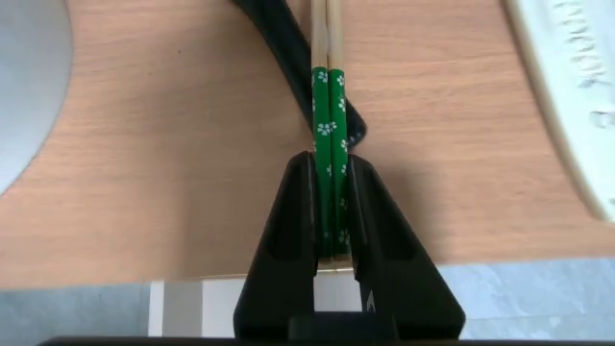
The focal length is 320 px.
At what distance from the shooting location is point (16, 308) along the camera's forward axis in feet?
2.914

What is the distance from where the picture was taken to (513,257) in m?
0.143

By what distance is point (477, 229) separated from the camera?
147mm

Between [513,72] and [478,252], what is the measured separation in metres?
0.093

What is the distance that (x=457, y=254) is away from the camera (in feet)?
0.473

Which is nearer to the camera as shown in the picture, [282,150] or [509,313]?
[282,150]

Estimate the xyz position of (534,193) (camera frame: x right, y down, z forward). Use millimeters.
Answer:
(109, 9, 148)

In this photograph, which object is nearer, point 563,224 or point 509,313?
point 563,224

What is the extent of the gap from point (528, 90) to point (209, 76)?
0.526 ft

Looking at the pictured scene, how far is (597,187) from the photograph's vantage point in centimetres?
14.3

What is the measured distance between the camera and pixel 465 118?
6.27 inches

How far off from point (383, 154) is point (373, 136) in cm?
1.0

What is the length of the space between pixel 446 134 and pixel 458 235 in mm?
51

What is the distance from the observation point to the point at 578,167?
5.76 inches

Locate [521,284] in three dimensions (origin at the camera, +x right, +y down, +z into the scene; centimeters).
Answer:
(58.1, 29.7, 84.2)

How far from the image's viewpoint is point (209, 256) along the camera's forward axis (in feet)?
0.477

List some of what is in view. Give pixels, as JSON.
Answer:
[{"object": "black spoon", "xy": [279, 58]}]
